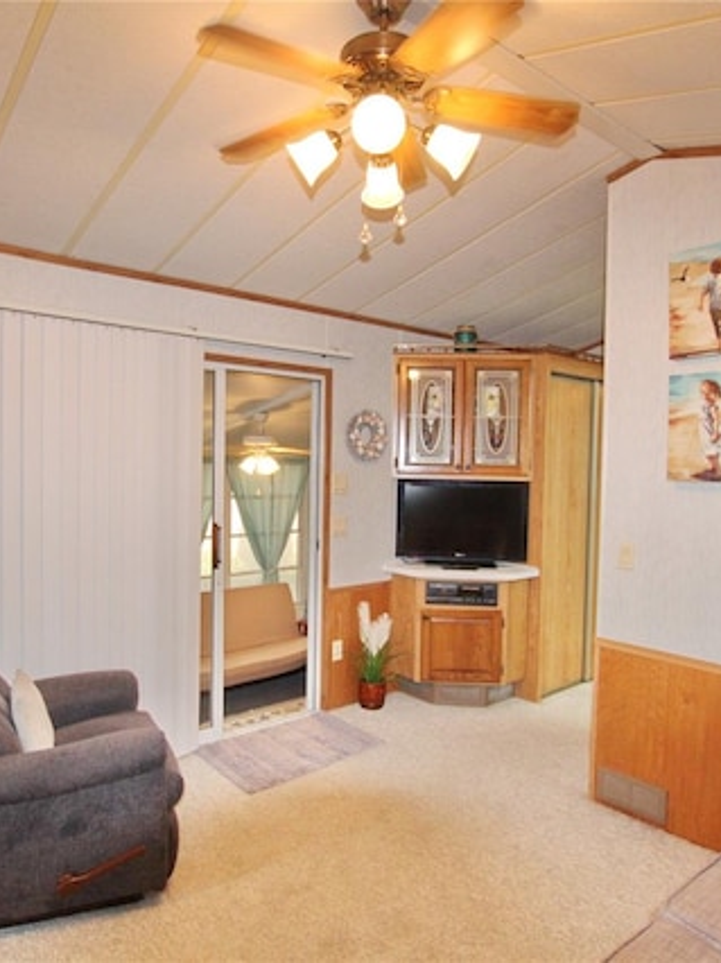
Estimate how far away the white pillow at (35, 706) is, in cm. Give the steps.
Edge pixels: (17, 672), (41, 751)
Physical size ≈ 28.1 cm
Size in the image = √((41 - 17)² + (751 - 672)²) = 83 px
Focal length ≈ 680 px
Distance from the camera = focal length · physical size / size in the image = 680 · 28.1 / 83 = 230.2 cm
